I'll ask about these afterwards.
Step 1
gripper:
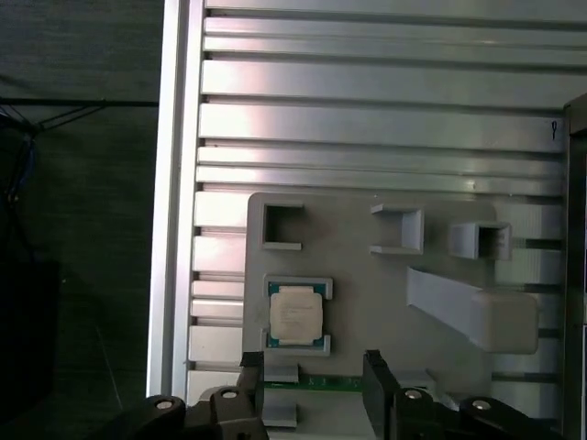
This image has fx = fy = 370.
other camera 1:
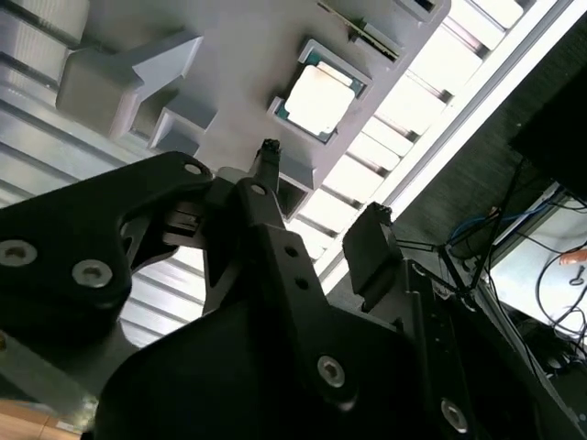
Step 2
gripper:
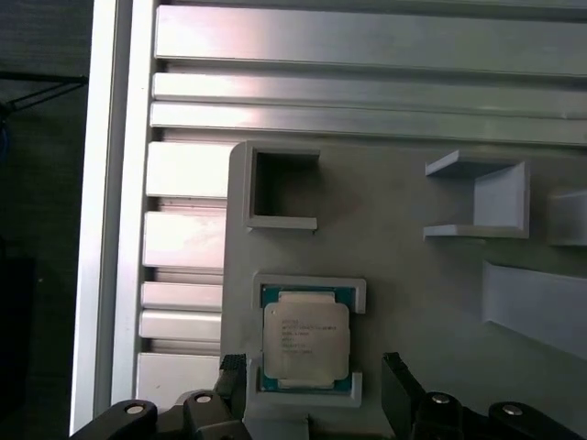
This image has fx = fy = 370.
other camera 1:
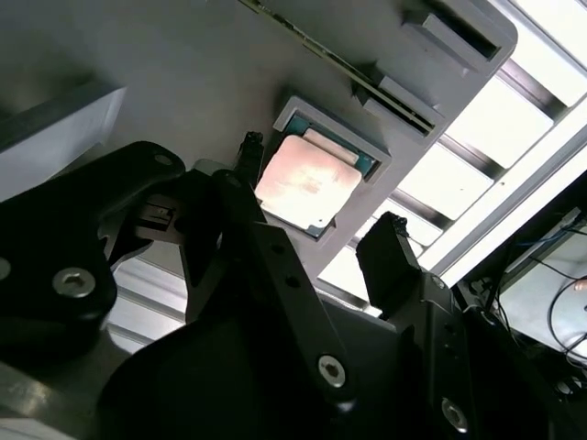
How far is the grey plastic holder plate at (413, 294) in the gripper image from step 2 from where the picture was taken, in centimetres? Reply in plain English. Relative to the camera, the grey plastic holder plate at (413, 294) in the gripper image from step 2 sits at a depth of 19.7 cm.
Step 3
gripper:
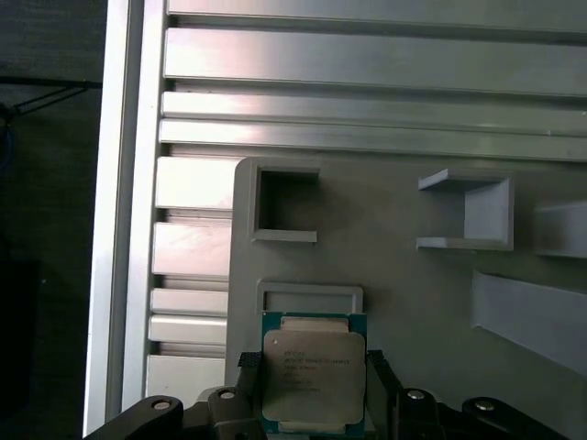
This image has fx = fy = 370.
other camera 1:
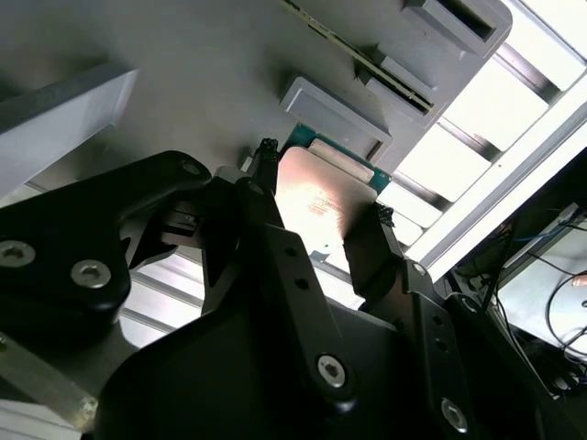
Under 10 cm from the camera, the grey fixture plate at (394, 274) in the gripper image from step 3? No.
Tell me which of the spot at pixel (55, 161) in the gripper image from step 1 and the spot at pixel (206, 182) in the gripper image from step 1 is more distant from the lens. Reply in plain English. Comparing the spot at pixel (206, 182) in the gripper image from step 1 and the spot at pixel (55, 161) in the gripper image from step 1, the more distant object is the spot at pixel (55, 161) in the gripper image from step 1.
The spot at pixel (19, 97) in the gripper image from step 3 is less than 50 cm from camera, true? No.
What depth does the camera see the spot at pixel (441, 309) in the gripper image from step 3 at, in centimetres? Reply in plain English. Looking through the camera, the spot at pixel (441, 309) in the gripper image from step 3 is about 21.0 cm away.
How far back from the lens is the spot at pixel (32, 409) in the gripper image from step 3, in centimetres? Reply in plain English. The camera sees the spot at pixel (32, 409) in the gripper image from step 3 at a depth of 104.8 cm.
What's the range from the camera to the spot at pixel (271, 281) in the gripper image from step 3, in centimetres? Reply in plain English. The spot at pixel (271, 281) in the gripper image from step 3 has a depth from the camera of 20.5 cm.
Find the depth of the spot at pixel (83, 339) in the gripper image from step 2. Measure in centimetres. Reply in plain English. The z-distance from the camera to the spot at pixel (83, 339) in the gripper image from step 2 is 20.4 cm.
